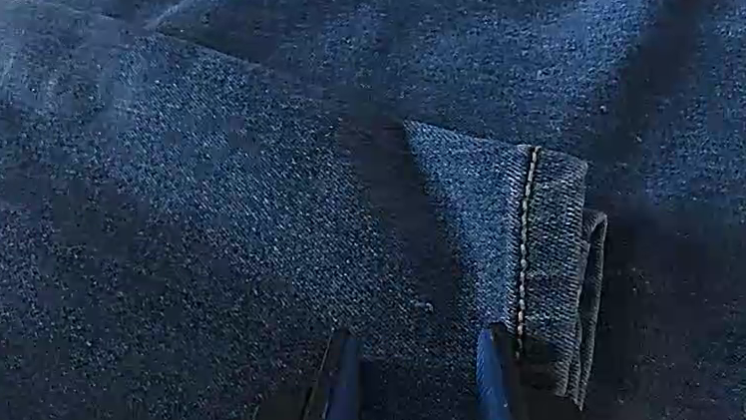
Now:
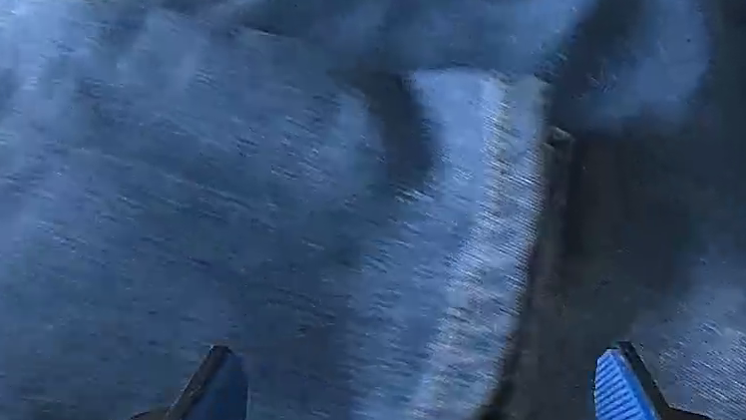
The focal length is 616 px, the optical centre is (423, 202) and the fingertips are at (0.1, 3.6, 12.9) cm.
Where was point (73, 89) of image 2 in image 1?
out of view
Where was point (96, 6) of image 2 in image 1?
[26, 2]
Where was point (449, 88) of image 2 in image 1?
[459, 160]
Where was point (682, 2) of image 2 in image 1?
out of view
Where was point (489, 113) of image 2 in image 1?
[509, 197]
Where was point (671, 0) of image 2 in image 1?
[735, 41]
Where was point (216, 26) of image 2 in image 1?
[167, 44]
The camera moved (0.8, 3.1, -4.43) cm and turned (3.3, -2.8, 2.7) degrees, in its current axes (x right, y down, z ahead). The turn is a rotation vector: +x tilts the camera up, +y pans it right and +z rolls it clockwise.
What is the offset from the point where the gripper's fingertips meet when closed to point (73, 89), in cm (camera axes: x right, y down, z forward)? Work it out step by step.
In image 1: out of view, so can't triangulate
Depth by eye ≈ 20.8 cm
Right of the camera ≈ -13.6 cm
Down from the camera ≈ -4.4 cm
Offset = (right, down, depth) − fingertips = (-13.6, -4.4, 20.8) − (0.1, 3.6, 12.9) = (-13.7, -8.0, 7.9) cm
Between the fingers? no
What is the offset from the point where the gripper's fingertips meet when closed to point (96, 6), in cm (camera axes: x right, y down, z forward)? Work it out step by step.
In image 1: (26, 2)
Lens distortion: significant, but it mostly cancels in the depth
With the camera's turn undone = (26, 2) rotated by (-3.3, 2.8, -2.7) degrees = (65, 63)
Shift in y = 63 − 6 = 57 px
Pixels from centre = 63 − 202 = -139 px
Depth = (focal length × move down − pixels from centre × move ahead) ÷ shift = (616 × 3.1 − (-139) × (-4.43)) ÷ 57 = (1909.6 − 615.77) ÷ 57 = 1293.83 ÷ 57 = 22.7 cm
Right of the camera ≈ -14.0 cm
Down from the camera ≈ -8.4 cm
Offset = (right, down, depth) − fingertips = (-14.0, -8.4, 22.7) − (0.1, 3.6, 12.9) = (-14.1, -12.0, 9.8) cm
Between the fingers? no
